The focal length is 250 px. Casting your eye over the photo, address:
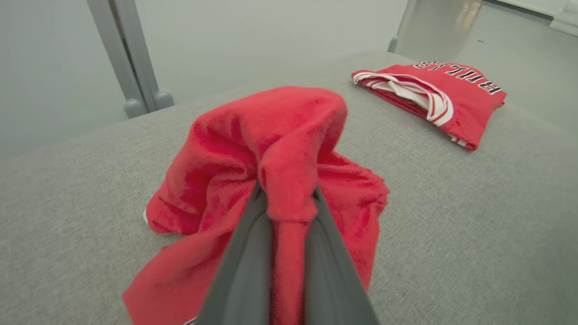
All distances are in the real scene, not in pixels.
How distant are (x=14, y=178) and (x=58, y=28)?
0.337m

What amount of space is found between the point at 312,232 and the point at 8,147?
0.696m

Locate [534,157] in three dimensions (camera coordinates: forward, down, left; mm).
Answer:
(334, -6, -325)

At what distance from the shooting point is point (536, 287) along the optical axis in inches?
8.59

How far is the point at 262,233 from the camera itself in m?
0.071

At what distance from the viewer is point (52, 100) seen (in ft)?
1.526

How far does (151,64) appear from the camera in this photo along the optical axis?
1.788 ft

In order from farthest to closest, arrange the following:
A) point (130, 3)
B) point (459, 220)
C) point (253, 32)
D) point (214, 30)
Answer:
1. point (253, 32)
2. point (214, 30)
3. point (130, 3)
4. point (459, 220)

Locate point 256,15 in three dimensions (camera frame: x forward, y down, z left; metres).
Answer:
(0.627, -0.384, 0.084)

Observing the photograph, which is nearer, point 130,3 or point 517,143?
point 517,143

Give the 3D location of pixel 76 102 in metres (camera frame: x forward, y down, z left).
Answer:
(0.494, -0.127, 0.452)

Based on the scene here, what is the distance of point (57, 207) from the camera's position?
21.2cm

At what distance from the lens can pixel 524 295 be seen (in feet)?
0.695

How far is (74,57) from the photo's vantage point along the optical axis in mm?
446

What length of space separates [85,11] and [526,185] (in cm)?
73.0

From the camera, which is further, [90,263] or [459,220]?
[459,220]

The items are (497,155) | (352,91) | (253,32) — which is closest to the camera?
(497,155)

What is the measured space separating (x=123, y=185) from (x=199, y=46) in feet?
1.536

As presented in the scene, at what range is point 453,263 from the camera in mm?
220

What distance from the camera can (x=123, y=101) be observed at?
21.82 inches

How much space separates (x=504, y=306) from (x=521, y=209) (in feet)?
0.400

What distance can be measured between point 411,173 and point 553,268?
5.83 inches

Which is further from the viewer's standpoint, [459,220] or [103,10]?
[103,10]
